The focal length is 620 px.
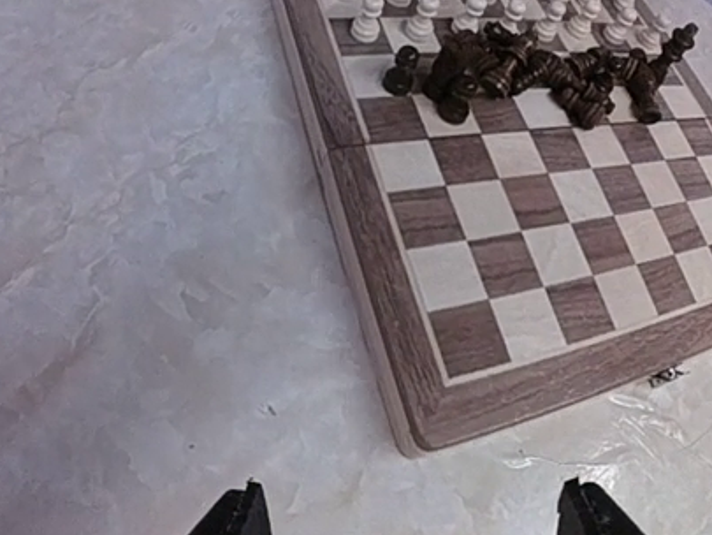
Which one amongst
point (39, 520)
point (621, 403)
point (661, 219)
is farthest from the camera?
point (661, 219)

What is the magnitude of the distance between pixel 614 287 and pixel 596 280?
11 mm

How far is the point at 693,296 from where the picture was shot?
0.986 feet

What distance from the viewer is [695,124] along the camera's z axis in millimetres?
365

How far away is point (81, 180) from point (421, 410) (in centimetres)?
19.0

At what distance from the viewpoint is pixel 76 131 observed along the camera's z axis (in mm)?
291

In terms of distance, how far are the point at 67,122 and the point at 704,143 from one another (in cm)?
38.4

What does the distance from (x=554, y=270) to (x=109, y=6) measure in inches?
11.53

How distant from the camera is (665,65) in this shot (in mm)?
349

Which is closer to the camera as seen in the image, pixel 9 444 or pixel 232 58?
pixel 9 444

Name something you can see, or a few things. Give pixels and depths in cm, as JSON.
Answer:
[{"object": "board", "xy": [370, 263], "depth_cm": 26.8}]

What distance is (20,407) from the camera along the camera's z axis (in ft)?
0.759

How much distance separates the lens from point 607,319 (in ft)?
0.923

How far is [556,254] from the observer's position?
290 mm

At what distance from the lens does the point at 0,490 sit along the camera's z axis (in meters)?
0.215

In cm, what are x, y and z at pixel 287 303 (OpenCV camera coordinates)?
(-3.1, 1.6, 27.9)

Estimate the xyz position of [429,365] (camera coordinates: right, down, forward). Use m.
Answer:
(0.030, 0.040, 0.253)

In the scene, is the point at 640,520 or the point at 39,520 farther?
the point at 640,520
